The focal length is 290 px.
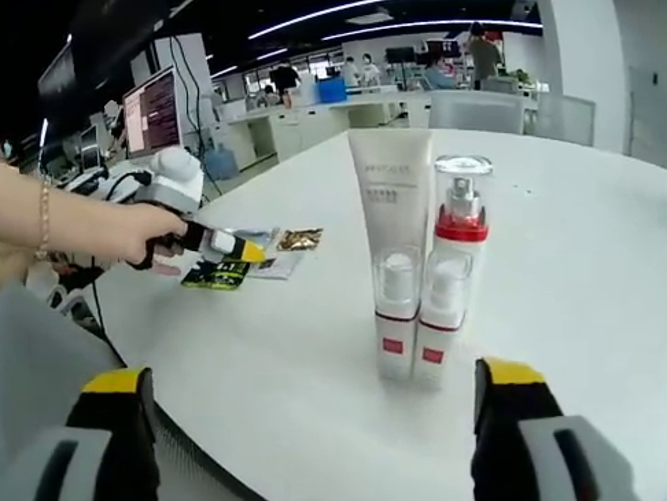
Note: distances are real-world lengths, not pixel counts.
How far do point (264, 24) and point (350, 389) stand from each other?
5630 mm

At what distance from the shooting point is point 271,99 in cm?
353.3

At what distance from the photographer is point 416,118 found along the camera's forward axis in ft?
7.004

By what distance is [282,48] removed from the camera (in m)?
4.470

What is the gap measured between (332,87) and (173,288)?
2783 millimetres

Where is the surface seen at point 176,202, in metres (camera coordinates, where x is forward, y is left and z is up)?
(0.286, 0.176, 0.053)

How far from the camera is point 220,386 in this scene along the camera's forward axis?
0.775 feet

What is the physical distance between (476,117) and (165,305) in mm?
1217

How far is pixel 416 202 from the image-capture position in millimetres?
188

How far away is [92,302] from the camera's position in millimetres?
375

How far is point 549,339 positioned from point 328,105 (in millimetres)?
2725

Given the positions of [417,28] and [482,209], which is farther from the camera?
[417,28]

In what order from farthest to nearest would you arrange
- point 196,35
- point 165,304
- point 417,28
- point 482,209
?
point 417,28 → point 196,35 → point 165,304 → point 482,209

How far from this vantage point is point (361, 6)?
3.616m

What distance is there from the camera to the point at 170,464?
168mm

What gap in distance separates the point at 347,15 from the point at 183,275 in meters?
5.703

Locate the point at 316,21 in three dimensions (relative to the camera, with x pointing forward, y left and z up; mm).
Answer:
(4088, 236, 4230)

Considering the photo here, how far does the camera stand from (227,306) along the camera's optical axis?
13.19 inches

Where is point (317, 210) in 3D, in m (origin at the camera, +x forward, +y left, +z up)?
(0.529, 0.029, 0.074)

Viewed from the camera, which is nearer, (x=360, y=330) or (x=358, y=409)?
(x=358, y=409)

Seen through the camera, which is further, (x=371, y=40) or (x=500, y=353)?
(x=371, y=40)

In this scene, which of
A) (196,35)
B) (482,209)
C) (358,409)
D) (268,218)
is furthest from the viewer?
(196,35)

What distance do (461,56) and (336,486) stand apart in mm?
5135
